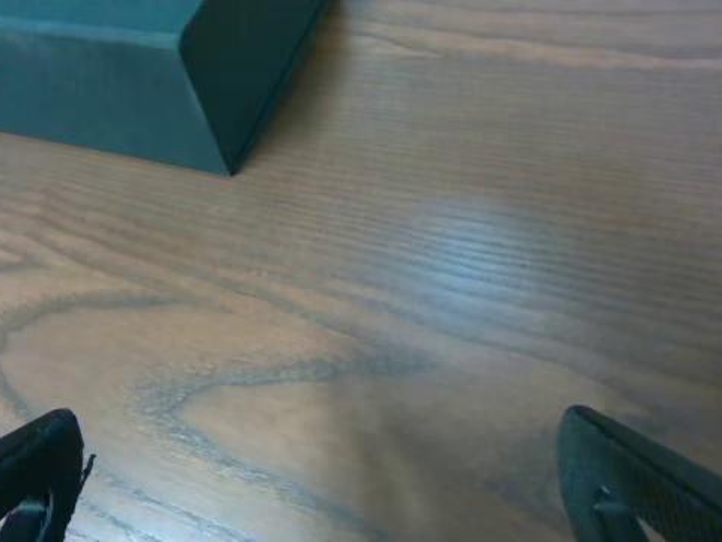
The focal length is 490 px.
<question>Let me check the distance from the surface at <158, 124> to the surface at <262, 357>.</question>
<answer>12.3 cm</answer>
<question>Depth order question: does the surface at <158, 124> come after the surface at <450, 435> going away from the camera? Yes or no?</question>
<answer>yes</answer>
<question>At what distance from the camera does the surface at <262, 357> appear?</question>
<answer>It's roughly 19.8 cm from the lens.</answer>
<question>Which is the more distant of the surface at <453, 429> and the surface at <279, 274>?</question>
<answer>The surface at <279, 274> is further.</answer>
<question>Which of the surface at <605, 428> and the surface at <379, 360> is at the greater distance from the camera?</question>
<answer>The surface at <379, 360> sits farther back.</answer>
